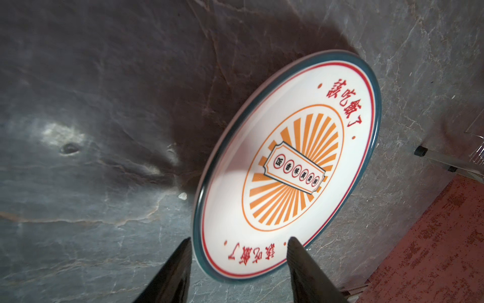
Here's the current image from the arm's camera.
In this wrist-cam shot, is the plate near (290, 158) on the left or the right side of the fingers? right
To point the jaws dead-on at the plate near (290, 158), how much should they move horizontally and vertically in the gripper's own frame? right 3.9 cm; up 2.2 cm
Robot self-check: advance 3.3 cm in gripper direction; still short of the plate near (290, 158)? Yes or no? yes
